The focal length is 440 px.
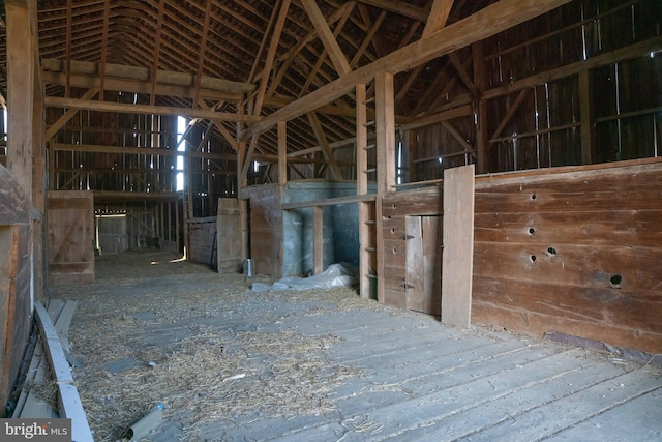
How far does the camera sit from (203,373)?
311 centimetres

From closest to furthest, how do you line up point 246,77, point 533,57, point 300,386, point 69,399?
point 69,399 < point 300,386 < point 533,57 < point 246,77

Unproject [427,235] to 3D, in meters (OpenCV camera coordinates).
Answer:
(1.16, 0.17, 5.21)

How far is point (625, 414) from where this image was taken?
238 cm

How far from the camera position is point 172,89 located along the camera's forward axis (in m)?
9.57

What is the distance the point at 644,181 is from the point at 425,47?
111 inches

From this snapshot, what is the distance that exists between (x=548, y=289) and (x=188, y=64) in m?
9.28

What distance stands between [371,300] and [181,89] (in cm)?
665

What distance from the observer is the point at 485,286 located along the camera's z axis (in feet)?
14.5

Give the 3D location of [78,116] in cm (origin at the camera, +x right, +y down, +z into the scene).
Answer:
(-968, -400, 1667)

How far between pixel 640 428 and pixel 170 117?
62.3 feet

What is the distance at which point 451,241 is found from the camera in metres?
4.68

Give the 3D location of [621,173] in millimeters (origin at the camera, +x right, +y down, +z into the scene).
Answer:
(2257, -370, 3389)

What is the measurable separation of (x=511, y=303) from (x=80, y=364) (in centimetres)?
375

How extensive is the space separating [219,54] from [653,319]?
9182mm

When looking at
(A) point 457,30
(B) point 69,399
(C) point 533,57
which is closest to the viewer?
(B) point 69,399

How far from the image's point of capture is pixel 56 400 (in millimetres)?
2465

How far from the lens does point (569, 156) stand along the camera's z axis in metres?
8.02

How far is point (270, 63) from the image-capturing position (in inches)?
340

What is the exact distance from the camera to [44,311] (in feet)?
16.0

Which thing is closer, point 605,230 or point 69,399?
point 69,399

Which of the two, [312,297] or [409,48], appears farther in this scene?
[312,297]

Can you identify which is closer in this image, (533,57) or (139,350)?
(139,350)
